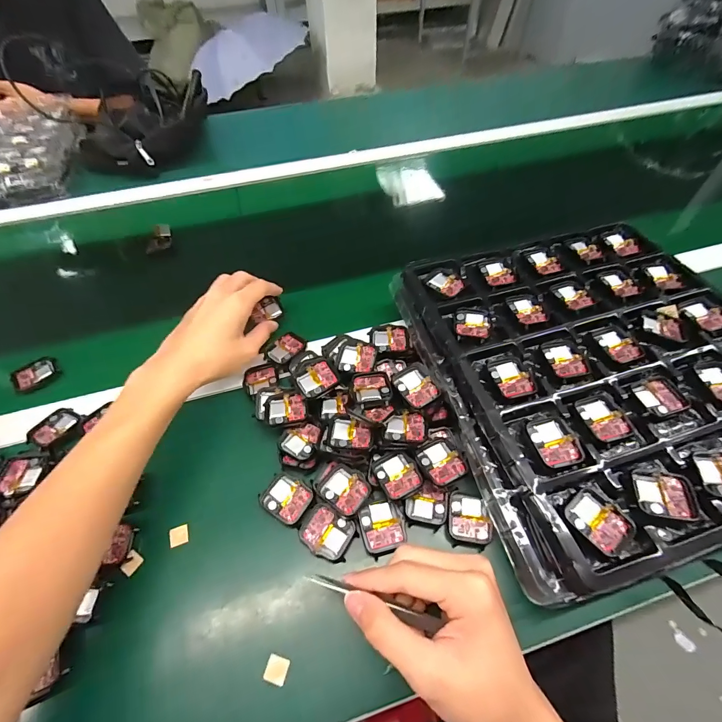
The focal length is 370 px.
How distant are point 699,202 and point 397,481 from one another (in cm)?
144.8

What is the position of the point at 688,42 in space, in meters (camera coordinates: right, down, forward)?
(0.848, -0.825, 0.984)

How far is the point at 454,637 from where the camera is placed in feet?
0.735

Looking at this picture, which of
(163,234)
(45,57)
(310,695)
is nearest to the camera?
(310,695)

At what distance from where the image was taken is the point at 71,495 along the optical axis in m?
0.256

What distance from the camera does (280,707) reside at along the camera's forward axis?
1.220 ft

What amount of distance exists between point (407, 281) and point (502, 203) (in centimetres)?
153.7

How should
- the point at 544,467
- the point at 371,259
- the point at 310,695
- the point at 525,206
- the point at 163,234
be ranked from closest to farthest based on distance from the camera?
the point at 544,467 → the point at 310,695 → the point at 163,234 → the point at 371,259 → the point at 525,206

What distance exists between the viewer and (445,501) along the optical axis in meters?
0.331

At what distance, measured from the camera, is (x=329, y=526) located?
322mm

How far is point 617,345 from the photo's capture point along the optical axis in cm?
36.6

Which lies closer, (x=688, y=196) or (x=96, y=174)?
(x=96, y=174)

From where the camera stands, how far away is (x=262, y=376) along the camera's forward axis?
0.410m

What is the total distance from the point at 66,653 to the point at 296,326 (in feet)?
1.245

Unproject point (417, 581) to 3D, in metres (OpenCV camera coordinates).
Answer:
(0.038, 0.147, 0.243)

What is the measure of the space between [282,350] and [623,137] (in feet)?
4.313

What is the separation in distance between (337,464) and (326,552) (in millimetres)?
75

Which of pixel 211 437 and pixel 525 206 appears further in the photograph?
pixel 525 206

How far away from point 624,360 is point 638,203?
3.997ft

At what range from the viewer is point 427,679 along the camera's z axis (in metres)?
0.215

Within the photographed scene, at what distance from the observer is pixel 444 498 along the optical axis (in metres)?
0.333

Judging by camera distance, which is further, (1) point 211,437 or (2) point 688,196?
(2) point 688,196

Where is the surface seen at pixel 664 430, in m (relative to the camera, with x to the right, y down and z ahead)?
(0.262, 0.060, 0.320)
